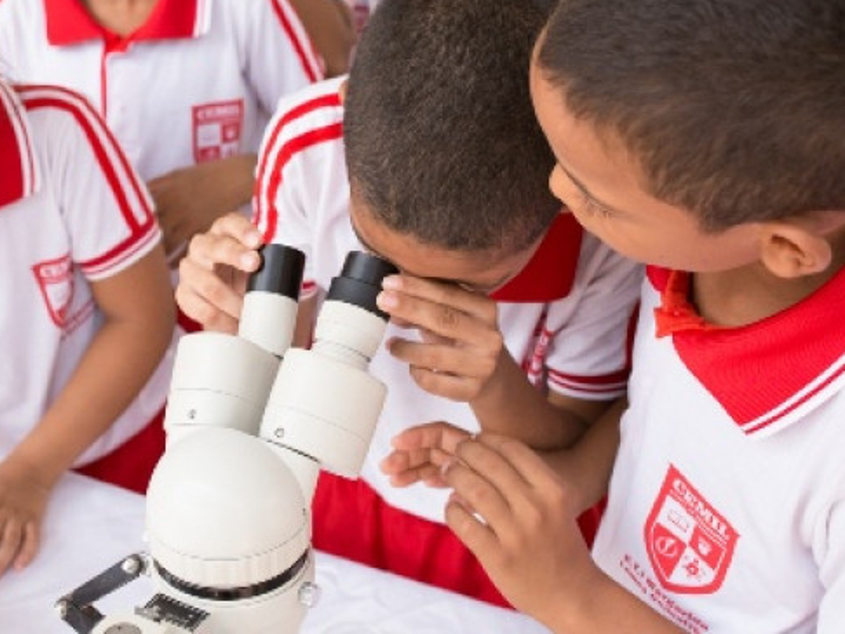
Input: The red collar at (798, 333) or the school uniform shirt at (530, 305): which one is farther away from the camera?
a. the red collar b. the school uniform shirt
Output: b
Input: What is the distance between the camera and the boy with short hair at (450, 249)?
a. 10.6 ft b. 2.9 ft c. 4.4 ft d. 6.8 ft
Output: c
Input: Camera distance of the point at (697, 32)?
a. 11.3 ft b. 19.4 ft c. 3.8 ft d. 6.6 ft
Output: c
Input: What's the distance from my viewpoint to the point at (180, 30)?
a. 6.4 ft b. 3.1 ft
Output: a
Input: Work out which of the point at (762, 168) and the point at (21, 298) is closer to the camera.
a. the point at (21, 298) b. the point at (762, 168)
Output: b
